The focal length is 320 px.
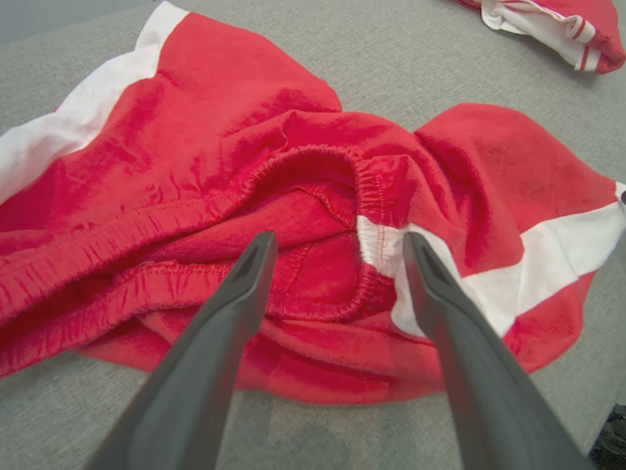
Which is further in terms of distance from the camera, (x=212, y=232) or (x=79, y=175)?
(x=79, y=175)

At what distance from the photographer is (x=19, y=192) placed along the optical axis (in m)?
0.147

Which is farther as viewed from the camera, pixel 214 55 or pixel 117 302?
pixel 214 55

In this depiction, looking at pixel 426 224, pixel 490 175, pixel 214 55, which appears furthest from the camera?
pixel 214 55

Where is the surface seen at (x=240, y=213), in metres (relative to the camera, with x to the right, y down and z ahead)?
(-0.033, -0.010, 0.151)

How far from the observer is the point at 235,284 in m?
0.084

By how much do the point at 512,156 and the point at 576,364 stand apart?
11.8 cm

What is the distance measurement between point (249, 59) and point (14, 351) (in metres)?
0.185

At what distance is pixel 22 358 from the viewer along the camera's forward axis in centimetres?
11.5

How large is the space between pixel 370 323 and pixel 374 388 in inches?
1.01

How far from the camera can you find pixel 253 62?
19.5cm

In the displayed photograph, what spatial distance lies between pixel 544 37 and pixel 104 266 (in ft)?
1.238

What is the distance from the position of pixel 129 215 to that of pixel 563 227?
0.218 m

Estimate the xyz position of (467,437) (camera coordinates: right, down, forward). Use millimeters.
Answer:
(30, 40, 61)

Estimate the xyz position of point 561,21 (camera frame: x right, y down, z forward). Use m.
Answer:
(0.213, -0.184, 0.247)

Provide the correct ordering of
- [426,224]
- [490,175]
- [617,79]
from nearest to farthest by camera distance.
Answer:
1. [426,224]
2. [490,175]
3. [617,79]

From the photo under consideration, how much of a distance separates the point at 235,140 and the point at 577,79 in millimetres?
321

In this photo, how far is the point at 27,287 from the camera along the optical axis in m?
0.107

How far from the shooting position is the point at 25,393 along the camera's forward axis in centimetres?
12.8

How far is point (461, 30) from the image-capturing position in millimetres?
286

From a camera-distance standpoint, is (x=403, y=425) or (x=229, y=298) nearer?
(x=229, y=298)

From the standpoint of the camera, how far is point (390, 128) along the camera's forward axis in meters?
0.154

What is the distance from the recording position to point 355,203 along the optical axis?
15.0 centimetres
